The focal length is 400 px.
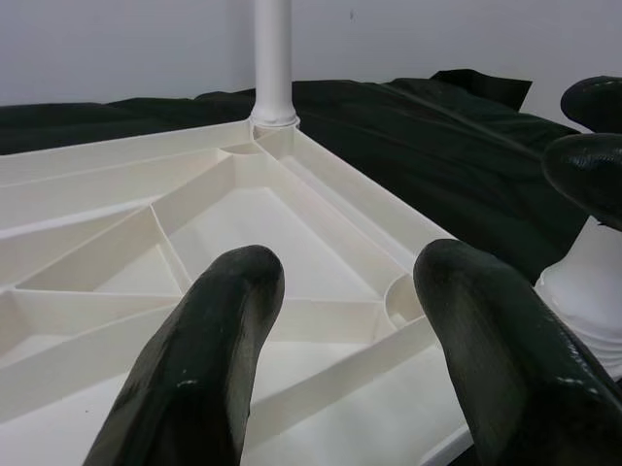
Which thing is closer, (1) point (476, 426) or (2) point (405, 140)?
(1) point (476, 426)

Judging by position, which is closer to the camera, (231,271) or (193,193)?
(231,271)

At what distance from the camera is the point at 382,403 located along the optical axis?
18.4cm

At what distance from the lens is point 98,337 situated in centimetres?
18.1

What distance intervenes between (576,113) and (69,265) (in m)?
0.274

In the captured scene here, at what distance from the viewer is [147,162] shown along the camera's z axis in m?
0.320

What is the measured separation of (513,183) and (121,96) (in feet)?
1.557

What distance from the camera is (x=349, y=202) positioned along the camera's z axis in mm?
332

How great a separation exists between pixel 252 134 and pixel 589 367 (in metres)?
0.363

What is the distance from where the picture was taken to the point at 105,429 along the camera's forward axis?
58 mm

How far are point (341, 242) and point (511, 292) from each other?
0.209 m

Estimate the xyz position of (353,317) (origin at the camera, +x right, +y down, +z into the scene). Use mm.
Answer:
(21, 46, 211)

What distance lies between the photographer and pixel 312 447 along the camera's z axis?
6.55 inches

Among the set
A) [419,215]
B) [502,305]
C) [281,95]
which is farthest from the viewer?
[281,95]

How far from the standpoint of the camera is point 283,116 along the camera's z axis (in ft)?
1.285

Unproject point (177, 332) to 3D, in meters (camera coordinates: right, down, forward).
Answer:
(-0.022, 0.016, 0.062)

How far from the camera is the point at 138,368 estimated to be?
0.061m

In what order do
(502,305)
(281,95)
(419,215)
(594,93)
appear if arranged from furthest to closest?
1. (281,95)
2. (419,215)
3. (594,93)
4. (502,305)

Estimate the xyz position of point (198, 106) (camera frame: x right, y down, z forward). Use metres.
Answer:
(-0.145, -0.158, 0.493)

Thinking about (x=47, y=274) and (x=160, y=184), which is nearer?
(x=47, y=274)

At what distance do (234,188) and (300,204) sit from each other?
0.222ft

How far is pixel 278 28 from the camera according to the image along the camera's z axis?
357 millimetres

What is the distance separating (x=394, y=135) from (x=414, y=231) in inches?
10.21
